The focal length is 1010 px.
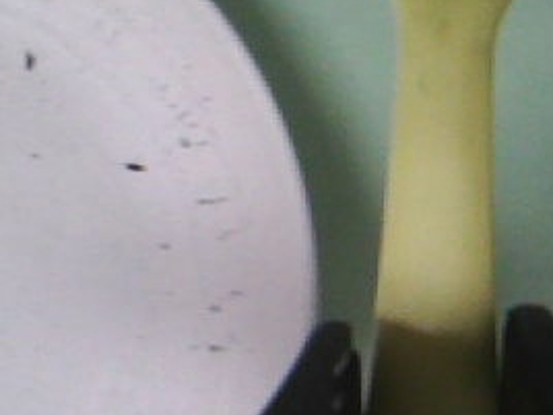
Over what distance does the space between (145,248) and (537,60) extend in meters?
0.096

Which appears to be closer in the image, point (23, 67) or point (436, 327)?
point (436, 327)

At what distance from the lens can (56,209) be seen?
0.229 m

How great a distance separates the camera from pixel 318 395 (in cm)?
9.4

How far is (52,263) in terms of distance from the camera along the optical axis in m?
0.229

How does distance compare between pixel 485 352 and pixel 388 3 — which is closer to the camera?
pixel 485 352

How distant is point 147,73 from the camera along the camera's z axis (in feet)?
0.739

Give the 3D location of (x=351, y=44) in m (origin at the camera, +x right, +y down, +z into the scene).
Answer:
(0.017, -0.037, 0.227)

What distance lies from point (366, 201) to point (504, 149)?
0.033 m

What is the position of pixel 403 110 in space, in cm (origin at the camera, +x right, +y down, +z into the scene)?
(1.5, -1.1, 12.0)

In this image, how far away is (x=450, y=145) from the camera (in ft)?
0.382

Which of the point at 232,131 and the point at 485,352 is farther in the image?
the point at 232,131

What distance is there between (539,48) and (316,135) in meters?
0.054

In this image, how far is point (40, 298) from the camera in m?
0.228

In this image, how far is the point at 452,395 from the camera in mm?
97

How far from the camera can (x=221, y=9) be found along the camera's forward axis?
23.0 cm

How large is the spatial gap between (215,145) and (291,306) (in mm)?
39

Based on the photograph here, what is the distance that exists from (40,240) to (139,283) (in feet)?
0.075

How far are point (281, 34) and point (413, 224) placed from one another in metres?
0.121

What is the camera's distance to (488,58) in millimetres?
120

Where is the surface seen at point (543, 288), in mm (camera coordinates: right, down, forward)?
(59, 18, 221)
